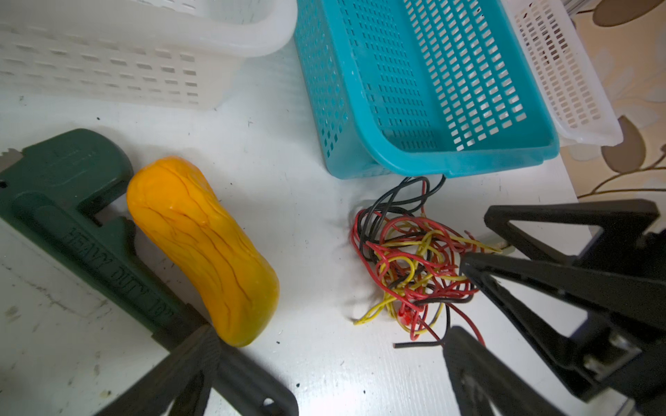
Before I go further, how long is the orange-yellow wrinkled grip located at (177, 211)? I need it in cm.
11.0 cm
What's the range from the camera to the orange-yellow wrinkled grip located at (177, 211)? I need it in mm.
130 mm
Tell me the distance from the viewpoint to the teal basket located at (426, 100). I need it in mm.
333 mm
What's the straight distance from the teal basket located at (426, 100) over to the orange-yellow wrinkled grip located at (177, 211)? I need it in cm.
33.5 cm
